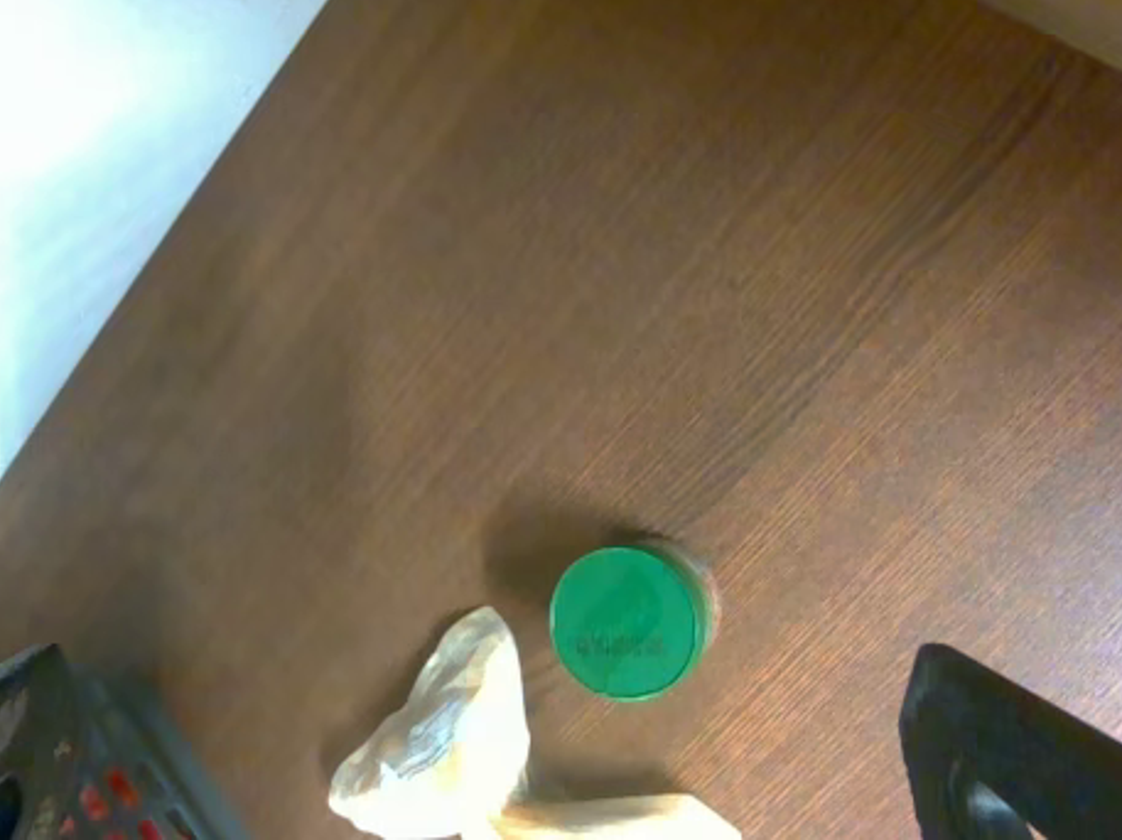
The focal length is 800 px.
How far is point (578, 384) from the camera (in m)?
0.454
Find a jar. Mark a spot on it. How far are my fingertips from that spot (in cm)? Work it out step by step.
Where the fingertips would meet: pixel (497, 687), depth ≈ 9.5 cm
Jar: pixel (629, 620), depth ≈ 34.4 cm
Ahead = object depth − fingertip depth = 34.4 − 9.5 = 24.9 cm
Right of the fingertips ≈ 5.7 cm
Down from the fingertips ≈ 6.2 cm
Distance = √(ahead² + right² + down²) = √(24.9² + 5.7² + 6.2²) = 26.3 cm
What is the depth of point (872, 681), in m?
0.379
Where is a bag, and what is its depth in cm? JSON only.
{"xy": [445, 742], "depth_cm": 39.0}
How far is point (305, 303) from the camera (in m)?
0.533
